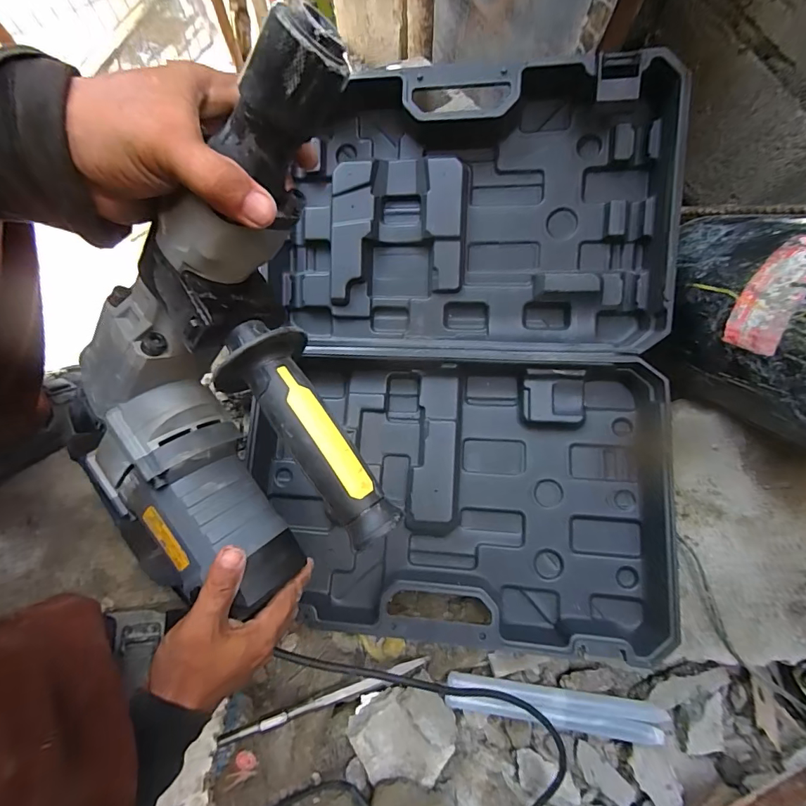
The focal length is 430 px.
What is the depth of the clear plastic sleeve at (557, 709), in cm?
58.4
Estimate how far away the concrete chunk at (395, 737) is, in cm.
56.2
